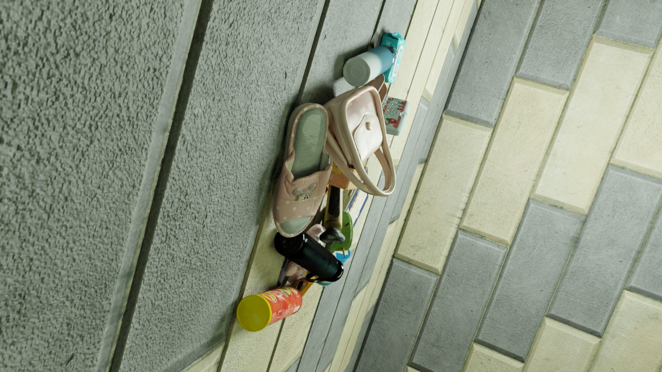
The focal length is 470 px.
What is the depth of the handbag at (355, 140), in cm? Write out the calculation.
Edge pixels: (354, 88), (375, 196)
Actual span across the line of sight: about 23.0 cm
Span in the image = sqrt((375 - 354)^2 + (196 - 88)^2) = 110 px
Distance from the camera = focal length * actual span / span in the image = 470 * 23.0 / 110 = 98.3 cm
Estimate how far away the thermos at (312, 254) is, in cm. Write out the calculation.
Edge pixels: (276, 233), (341, 276)
Actual span across the line of sight: about 17.5 cm
Span in the image = sqrt((341 - 276)^2 + (276 - 233)^2) = 78 px
Distance from the camera = focal length * actual span / span in the image = 470 * 17.5 / 78 = 105.4 cm
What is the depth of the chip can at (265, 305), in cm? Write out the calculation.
Edge pixels: (237, 321), (298, 291)
Actual span across the line of sight: about 14.6 cm
Span in the image = sqrt((298 - 237)^2 + (321 - 291)^2) = 68 px
Distance from the camera = focal length * actual span / span in the image = 470 * 14.6 / 68 = 100.9 cm
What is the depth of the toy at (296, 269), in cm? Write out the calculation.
Edge pixels: (322, 226), (290, 282)
Actual span across the line of sight: about 16.1 cm
Span in the image = sqrt((322 - 290)^2 + (282 - 226)^2) = 64 px
Distance from the camera = focal length * actual span / span in the image = 470 * 16.1 / 64 = 118.2 cm
